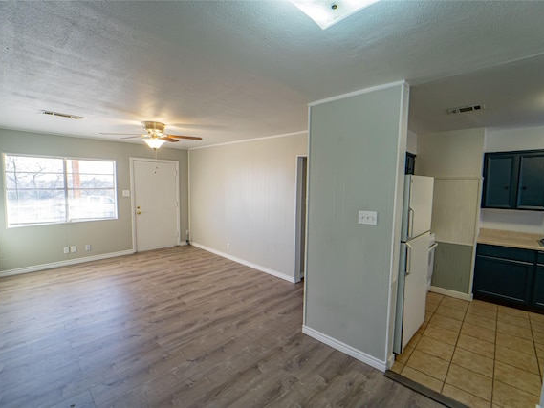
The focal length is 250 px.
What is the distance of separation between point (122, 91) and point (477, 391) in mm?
4014

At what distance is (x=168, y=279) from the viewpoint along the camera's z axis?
14.2ft

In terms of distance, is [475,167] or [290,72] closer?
[290,72]

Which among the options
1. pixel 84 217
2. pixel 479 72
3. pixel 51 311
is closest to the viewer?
pixel 479 72

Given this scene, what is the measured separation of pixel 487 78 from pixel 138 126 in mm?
4203

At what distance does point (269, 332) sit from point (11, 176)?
4992 mm

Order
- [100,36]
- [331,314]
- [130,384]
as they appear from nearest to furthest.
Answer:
[100,36] < [130,384] < [331,314]

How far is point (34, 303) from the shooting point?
3460 millimetres

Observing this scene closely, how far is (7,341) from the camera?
266 centimetres

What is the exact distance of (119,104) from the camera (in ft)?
9.03

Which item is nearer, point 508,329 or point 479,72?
point 479,72

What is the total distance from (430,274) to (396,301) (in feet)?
6.38

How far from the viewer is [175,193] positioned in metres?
6.42

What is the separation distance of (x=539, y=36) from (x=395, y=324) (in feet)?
7.60

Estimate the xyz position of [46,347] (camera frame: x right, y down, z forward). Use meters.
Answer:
(-2.26, 1.44, 2.59)

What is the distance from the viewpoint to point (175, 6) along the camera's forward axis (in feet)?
3.92

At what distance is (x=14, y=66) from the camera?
6.22 ft

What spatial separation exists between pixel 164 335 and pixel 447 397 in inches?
106

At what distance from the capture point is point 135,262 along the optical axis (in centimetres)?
520

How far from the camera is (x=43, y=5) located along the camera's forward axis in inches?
47.8

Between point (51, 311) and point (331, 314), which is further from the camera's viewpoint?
point (51, 311)

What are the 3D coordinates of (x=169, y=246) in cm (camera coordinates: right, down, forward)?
(-256, 108, 637)

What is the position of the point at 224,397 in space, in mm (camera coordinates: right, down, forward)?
(-376, 1525, 1998)
